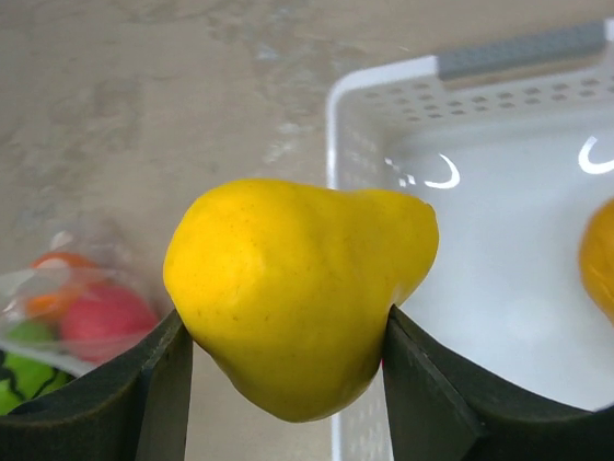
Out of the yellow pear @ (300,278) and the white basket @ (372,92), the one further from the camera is the white basket.
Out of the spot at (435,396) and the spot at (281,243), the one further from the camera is the spot at (281,243).
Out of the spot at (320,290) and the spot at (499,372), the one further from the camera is the spot at (499,372).
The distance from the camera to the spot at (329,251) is 11.9 cm.
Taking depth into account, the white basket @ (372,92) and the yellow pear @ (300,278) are 20.0 cm apart.
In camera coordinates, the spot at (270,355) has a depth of 11.4 cm.
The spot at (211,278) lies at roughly 11.3 cm from the camera.
